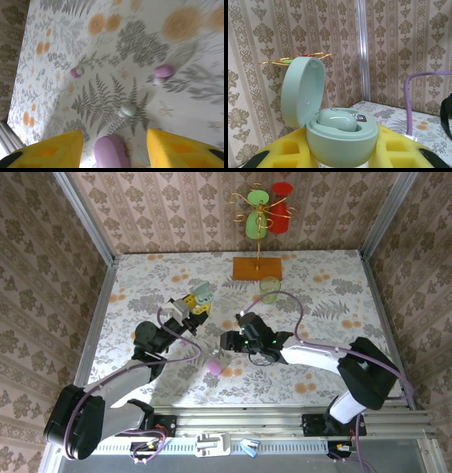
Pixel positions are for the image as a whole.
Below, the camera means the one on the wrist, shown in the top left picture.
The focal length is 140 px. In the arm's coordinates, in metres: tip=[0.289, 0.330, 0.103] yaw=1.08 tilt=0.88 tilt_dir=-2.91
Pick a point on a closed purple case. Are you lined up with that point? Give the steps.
Closed purple case: at (110, 152)
Going straight down, the gripper lands at: (160, 123)
Gap right in the picture ≈ -0.056 m
Gap up in the picture ≈ -0.036 m
Picture right, in the arm's axes = (cos(yaw), sin(yaw)) = (cos(1.08), sin(1.08)) = (0.471, 0.882)
Picture up, in the arm's axes = (-sin(yaw), cos(yaw)) = (-0.882, 0.471)
Move = gap right * picture right + gap up * picture up = -0.056 * (0.471, 0.882) + (-0.036) * (-0.882, 0.471) = (0.005, -0.066) m
Target = tip + move = (0.289, 0.330) + (0.005, -0.066) = (0.294, 0.264) m
Distance to move = sqrt(0.005^2 + (-0.066)^2) = 0.066 m
Lined up (within 0.02 m)? 0.066 >= 0.02, so no
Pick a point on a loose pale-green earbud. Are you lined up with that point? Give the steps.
Loose pale-green earbud: at (129, 109)
Going straight down, the gripper lands at: (160, 123)
Gap right in the picture ≈ -0.035 m
Gap up in the picture ≈ 0.017 m
Picture right, in the arm's axes = (cos(yaw), sin(yaw)) = (cos(1.08), sin(1.08)) = (0.471, 0.882)
Picture up, in the arm's axes = (-sin(yaw), cos(yaw)) = (-0.882, 0.471)
Move = gap right * picture right + gap up * picture up = -0.035 * (0.471, 0.882) + 0.017 * (-0.882, 0.471) = (-0.031, -0.023) m
Target = tip + move = (0.289, 0.330) + (-0.031, -0.023) = (0.258, 0.307) m
Distance to move = sqrt((-0.031)^2 + (-0.023)^2) = 0.039 m
Lined up (within 0.02 m)? 0.039 >= 0.02, so no
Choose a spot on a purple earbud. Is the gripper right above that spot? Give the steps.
Purple earbud: at (163, 70)
Going straight down, the gripper lands at: (160, 123)
Gap right in the picture ≈ 0.014 m
Gap up in the picture ≈ 0.059 m
Picture right, in the arm's axes = (cos(yaw), sin(yaw)) = (cos(1.08), sin(1.08)) = (0.471, 0.882)
Picture up, in the arm's axes = (-sin(yaw), cos(yaw)) = (-0.882, 0.471)
Move = gap right * picture right + gap up * picture up = 0.014 * (0.471, 0.882) + 0.059 * (-0.882, 0.471) = (-0.045, 0.040) m
Target = tip + move = (0.289, 0.330) + (-0.045, 0.040) = (0.244, 0.370) m
Distance to move = sqrt((-0.045)^2 + 0.040^2) = 0.060 m
Lined up (within 0.02 m)? 0.060 >= 0.02, so no
